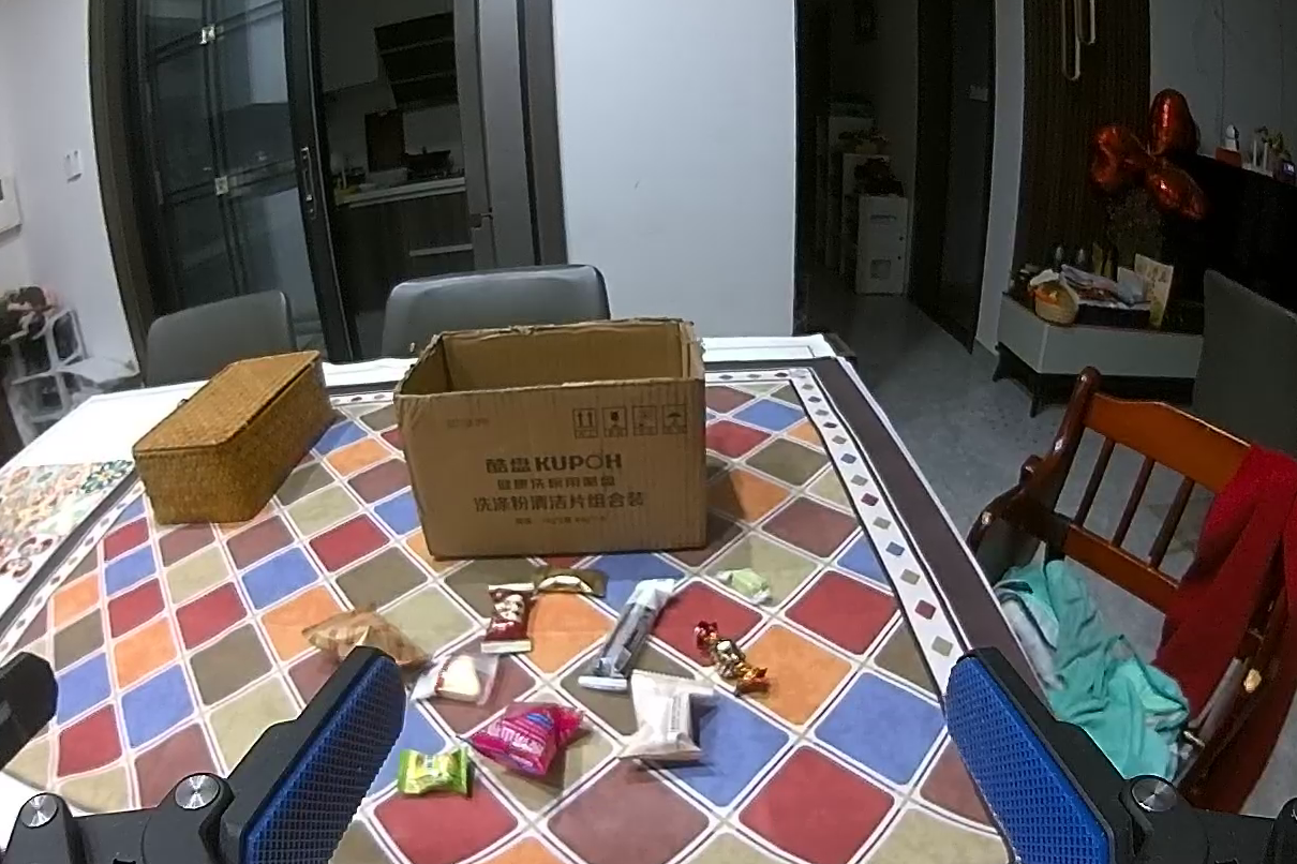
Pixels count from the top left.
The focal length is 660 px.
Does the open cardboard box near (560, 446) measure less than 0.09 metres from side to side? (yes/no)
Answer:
no
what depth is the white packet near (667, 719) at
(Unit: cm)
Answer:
35.4 centimetres
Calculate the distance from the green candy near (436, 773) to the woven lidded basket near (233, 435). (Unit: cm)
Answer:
42.8 centimetres
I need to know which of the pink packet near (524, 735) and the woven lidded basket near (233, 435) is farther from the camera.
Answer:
the woven lidded basket
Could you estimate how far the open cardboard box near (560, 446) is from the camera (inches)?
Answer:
18.8 inches
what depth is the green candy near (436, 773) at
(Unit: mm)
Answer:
332 millimetres
